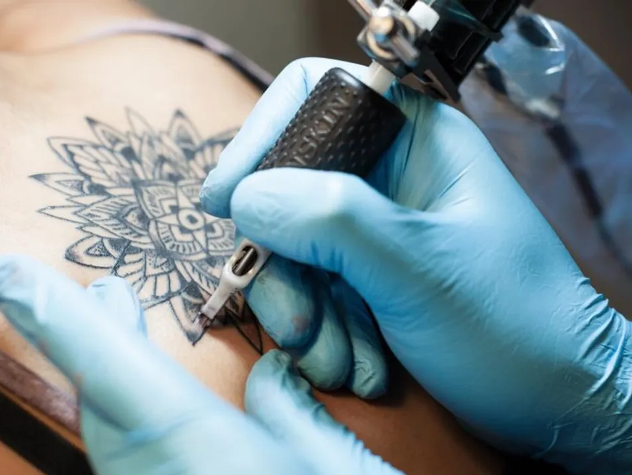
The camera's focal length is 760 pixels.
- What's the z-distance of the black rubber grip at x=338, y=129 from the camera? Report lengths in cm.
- around 21.8 cm
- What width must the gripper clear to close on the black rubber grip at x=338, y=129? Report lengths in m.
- around 0.030 m
